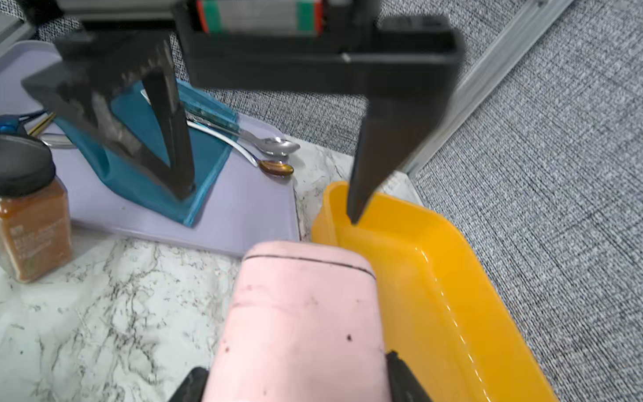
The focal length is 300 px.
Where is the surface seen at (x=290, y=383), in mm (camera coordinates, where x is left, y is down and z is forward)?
(8, 43, 73)

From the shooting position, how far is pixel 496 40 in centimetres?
60.1

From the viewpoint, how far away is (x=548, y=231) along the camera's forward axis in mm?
508

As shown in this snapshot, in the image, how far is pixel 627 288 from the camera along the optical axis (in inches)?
16.43

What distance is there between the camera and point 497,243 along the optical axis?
56.4 cm

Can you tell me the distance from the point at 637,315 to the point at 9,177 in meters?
0.643

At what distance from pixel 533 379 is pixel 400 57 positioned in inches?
15.96

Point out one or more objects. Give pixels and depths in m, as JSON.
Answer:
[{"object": "pink pencil sharpener", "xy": [300, 326], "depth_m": 0.084}]

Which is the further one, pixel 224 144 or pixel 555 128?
pixel 555 128

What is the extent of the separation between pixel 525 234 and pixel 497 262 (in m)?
0.061

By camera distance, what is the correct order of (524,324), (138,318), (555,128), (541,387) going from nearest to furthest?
(138,318) → (541,387) → (524,324) → (555,128)

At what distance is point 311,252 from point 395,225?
396mm

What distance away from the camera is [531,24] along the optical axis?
1.847 ft

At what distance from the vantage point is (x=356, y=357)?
8.1 cm

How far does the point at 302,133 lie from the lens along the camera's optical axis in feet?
2.105

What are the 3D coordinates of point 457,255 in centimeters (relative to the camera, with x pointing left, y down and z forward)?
(-20.1, 7.8, 46.3)

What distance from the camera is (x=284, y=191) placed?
1.487ft
